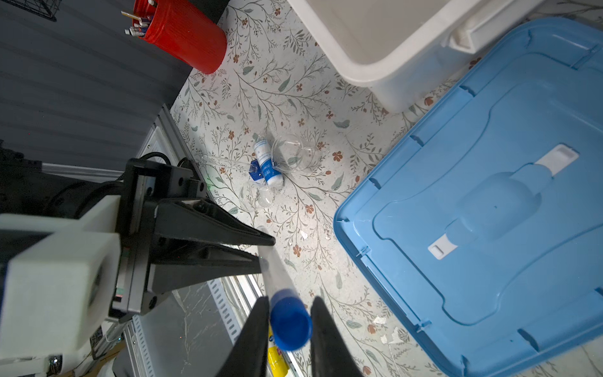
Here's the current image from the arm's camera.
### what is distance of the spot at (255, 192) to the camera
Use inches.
I'd say 17.3 in.

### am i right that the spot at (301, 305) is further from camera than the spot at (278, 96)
No

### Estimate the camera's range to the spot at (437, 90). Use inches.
11.6 in or so.

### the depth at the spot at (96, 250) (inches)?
Roughly 2.9 in from the viewpoint.

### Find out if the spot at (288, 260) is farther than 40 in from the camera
No

